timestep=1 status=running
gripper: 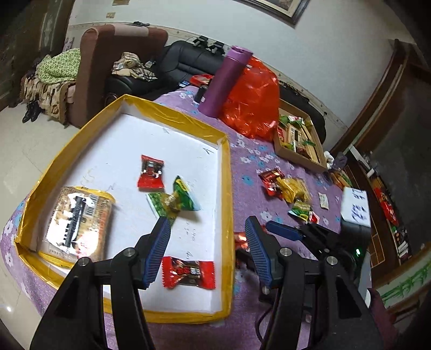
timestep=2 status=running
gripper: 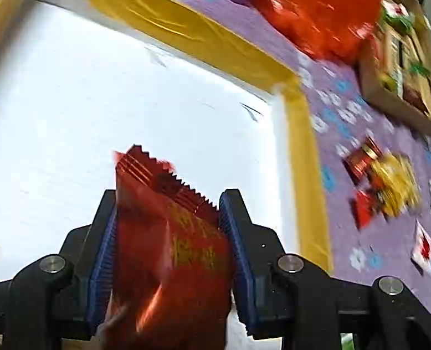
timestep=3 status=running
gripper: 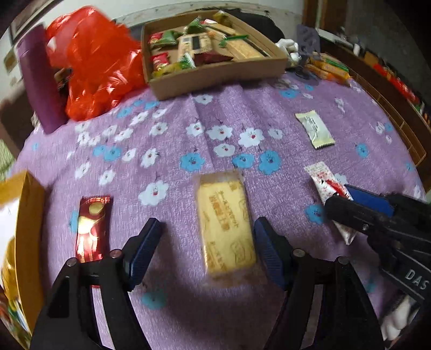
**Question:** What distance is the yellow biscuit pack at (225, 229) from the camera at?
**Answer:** ~10.9 centimetres

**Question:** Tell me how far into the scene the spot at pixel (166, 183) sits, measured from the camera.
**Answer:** ~14.0 centimetres

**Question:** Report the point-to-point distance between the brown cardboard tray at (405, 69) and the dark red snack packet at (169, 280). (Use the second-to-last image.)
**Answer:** ~51.8 centimetres

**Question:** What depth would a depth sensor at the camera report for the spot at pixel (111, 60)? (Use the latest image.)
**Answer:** ~17.5 centimetres

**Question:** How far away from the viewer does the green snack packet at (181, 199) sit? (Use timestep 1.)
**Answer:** ~19.0 centimetres

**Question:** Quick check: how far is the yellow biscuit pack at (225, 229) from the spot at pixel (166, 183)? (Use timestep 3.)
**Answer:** ~6.4 centimetres

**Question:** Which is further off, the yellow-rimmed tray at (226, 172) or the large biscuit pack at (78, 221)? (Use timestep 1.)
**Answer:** The yellow-rimmed tray

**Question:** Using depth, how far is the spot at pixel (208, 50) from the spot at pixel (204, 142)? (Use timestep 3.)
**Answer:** ~16.7 centimetres

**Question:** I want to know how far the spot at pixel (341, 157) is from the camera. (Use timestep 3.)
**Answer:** ~14.9 centimetres

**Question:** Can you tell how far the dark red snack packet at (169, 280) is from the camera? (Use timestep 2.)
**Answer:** ~8.3 centimetres

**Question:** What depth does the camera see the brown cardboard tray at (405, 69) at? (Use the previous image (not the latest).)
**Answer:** ~45.7 centimetres

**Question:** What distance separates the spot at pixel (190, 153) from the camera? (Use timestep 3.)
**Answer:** ~15.5 centimetres

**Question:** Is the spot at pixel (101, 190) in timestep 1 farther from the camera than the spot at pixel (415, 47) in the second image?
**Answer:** No

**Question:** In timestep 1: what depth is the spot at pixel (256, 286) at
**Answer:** ~18.4 centimetres

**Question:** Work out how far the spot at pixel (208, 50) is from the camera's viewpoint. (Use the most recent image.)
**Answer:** ~20.3 centimetres

